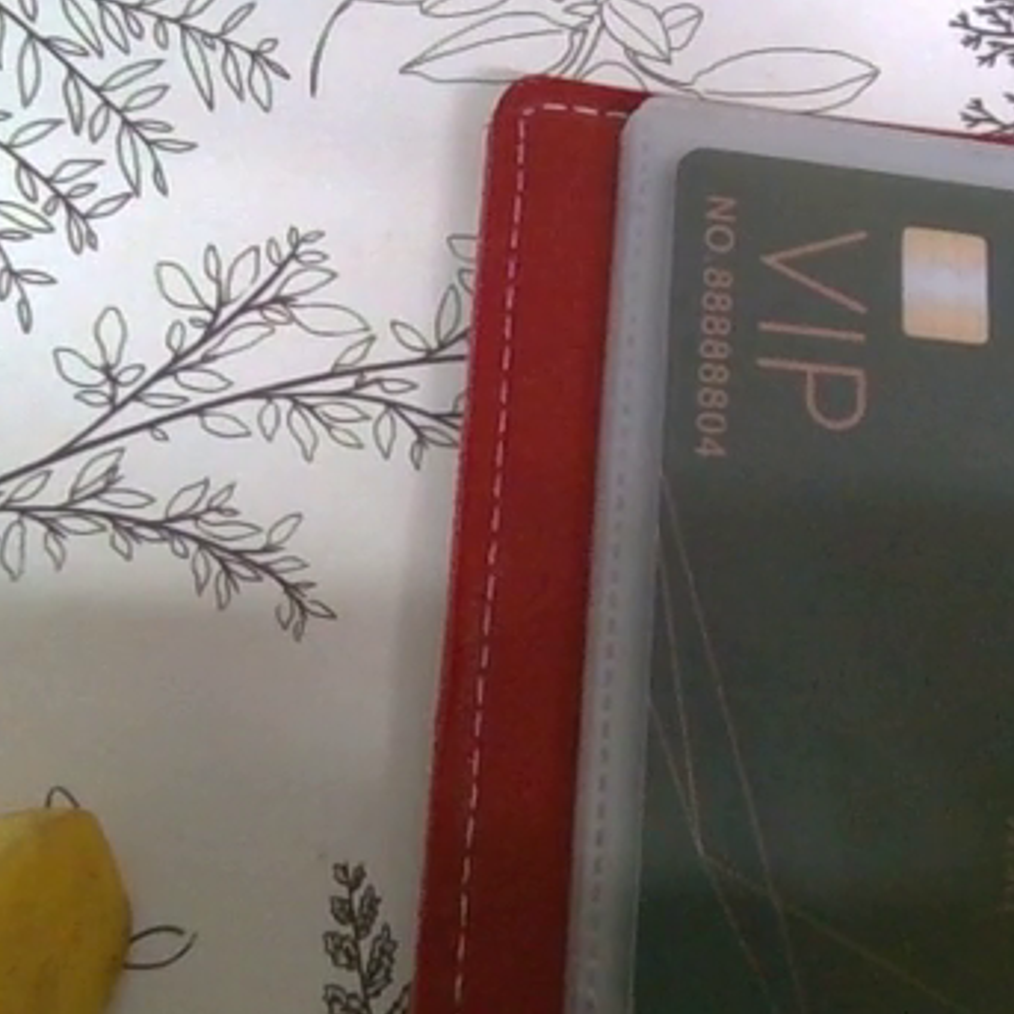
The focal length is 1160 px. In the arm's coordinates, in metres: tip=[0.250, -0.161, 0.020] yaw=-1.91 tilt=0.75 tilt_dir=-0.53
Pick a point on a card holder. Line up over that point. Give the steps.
Card holder: at (489, 610)
Spot straight below the gripper: (673, 852)
Offset right in the picture ~ -0.016 m
Offset up in the picture ~ 0.020 m
Picture right, in the arm's axes = (cos(yaw), sin(yaw)) = (cos(-1.91), sin(-1.91)) = (-0.333, -0.943)
Picture up, in the arm's axes = (-sin(yaw), cos(yaw)) = (0.943, -0.333)
Move = offset right * picture right + offset up * picture up = -0.016 * (-0.333, -0.943) + 0.020 * (0.943, -0.333) = (0.024, 0.008) m
New position = tip + move = (0.250, -0.161) + (0.024, 0.008) = (0.274, -0.153) m
Length of the move = sqrt(0.024**2 + 0.008**2) = 0.025 m
Lined up already (within 0.02 m)? 0.025 >= 0.02, so no
